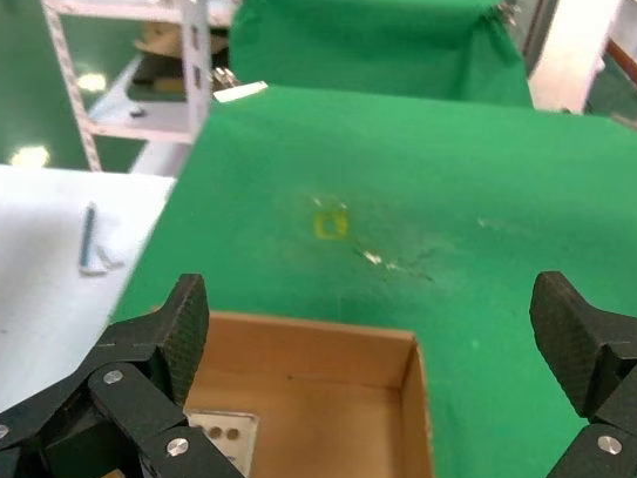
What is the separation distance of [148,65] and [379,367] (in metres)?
1.687

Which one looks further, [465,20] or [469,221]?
[465,20]

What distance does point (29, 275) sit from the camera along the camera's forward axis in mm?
604

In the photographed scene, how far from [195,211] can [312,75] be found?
981mm

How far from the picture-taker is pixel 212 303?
1.457 ft

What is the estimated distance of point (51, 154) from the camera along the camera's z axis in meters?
2.202

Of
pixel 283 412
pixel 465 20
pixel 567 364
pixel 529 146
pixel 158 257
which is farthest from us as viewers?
pixel 465 20

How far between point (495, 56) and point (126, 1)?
3.247ft

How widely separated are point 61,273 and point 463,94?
1.159m

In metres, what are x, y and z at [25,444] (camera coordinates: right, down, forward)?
(-0.052, 0.036, 0.090)

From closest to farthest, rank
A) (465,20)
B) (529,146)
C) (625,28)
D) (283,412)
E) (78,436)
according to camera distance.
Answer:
(78,436)
(283,412)
(529,146)
(465,20)
(625,28)

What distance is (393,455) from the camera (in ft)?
1.145

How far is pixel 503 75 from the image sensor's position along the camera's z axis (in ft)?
4.526

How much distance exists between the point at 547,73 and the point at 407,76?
3.566ft

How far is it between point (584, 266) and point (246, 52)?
1.115 metres

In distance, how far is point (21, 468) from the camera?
0.085m

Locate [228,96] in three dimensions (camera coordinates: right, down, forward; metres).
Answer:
(-0.129, -0.202, 0.739)

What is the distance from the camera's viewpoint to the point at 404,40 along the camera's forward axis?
1.347m

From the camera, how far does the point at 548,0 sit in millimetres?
2046

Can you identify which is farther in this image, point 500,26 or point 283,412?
point 500,26

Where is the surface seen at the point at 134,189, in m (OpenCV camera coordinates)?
(-0.265, -0.071, 0.745)

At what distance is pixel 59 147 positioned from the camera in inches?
88.25

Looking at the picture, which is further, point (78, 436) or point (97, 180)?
point (97, 180)
